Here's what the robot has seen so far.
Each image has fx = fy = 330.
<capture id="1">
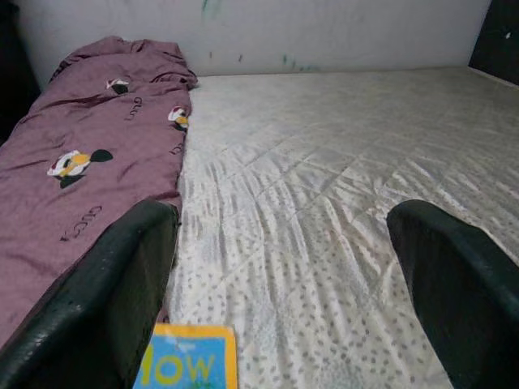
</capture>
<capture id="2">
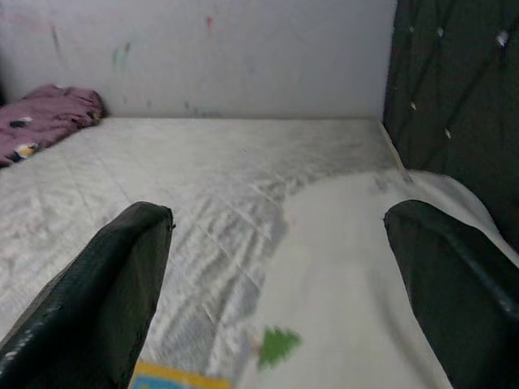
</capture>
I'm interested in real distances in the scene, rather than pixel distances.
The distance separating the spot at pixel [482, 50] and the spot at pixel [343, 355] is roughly 508 mm.
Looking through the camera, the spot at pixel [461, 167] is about 559 mm away.
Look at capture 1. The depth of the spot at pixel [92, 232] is 552 mm.
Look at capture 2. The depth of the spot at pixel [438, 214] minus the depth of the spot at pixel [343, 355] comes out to -182 mm.
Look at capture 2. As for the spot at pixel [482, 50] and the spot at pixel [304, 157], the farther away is the spot at pixel [304, 157].
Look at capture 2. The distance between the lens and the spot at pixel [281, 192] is 833 mm.
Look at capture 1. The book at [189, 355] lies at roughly 387 mm from the camera.
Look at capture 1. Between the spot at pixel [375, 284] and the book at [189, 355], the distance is 281 mm.
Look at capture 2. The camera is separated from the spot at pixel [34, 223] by 767 mm.
